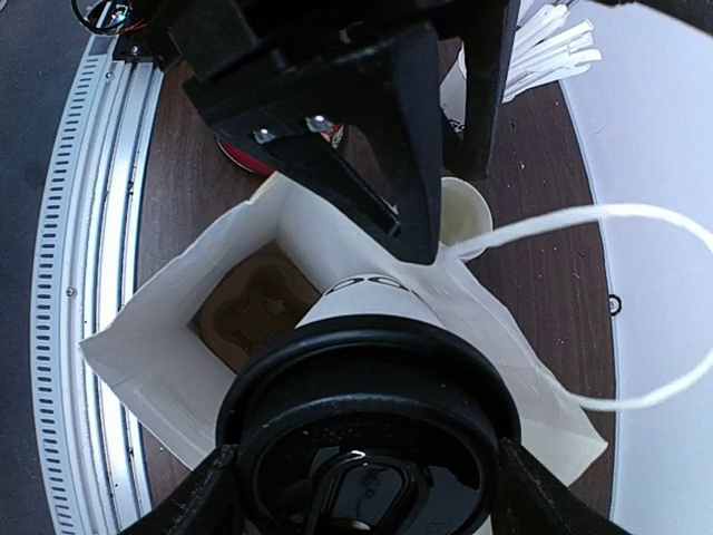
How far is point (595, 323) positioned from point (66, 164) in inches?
30.87

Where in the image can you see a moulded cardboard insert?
(251, 305)

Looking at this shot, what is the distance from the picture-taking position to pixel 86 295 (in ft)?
1.05

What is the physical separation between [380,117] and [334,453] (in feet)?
0.24

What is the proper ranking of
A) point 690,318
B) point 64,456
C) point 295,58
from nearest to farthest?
1. point 295,58
2. point 64,456
3. point 690,318

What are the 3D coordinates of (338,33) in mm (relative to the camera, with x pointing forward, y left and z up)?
(62, 4, 43)

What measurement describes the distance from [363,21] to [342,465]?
9.3cm

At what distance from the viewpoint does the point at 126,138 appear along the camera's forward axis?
36.5 centimetres

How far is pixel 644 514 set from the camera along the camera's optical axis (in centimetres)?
44.2

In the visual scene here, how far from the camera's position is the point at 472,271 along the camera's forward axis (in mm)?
473

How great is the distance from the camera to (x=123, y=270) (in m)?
0.34

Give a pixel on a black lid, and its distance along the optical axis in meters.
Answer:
(368, 411), 0.076 meters

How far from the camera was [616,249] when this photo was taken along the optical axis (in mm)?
582

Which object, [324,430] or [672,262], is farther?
[672,262]

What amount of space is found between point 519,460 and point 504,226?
0.47m

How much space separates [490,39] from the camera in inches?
3.92

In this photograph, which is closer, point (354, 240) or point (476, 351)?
point (476, 351)

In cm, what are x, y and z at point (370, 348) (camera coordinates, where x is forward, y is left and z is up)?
(8.8, -0.2, -2.0)

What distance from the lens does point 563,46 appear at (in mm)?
358
